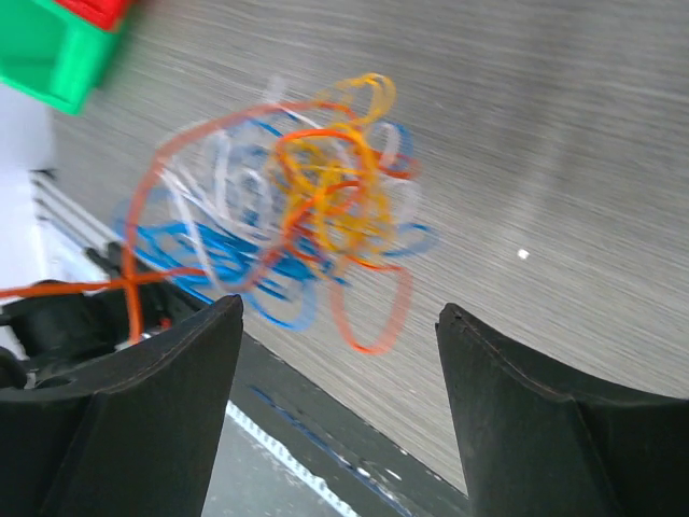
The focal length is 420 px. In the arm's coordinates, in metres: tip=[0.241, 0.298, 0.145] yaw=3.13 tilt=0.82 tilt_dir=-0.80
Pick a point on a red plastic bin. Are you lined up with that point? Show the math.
Red plastic bin: at (103, 16)
Going straight down, the gripper lands at: (474, 233)
Gap right in the image ≈ -0.303 m
Gap up in the image ≈ 0.140 m
Image right, in the arm's axes = (cos(yaw), sin(yaw)) = (cos(3.13), sin(3.13)) = (-1.000, 0.012)
Image up, in the arm's axes = (-sin(yaw), cos(yaw)) = (-0.012, -1.000)
Move = gap right × image right + gap up × image up = -0.303 × (-1.000, 0.012) + 0.140 × (-0.012, -1.000) = (0.301, -0.144) m
Target = tip + move = (0.241, 0.298) + (0.301, -0.144) = (0.542, 0.154) m
Length of the move = √(0.301² + (-0.144)²) = 0.334 m
Lined up (within 0.02 m)? 0.334 ≥ 0.02, so no
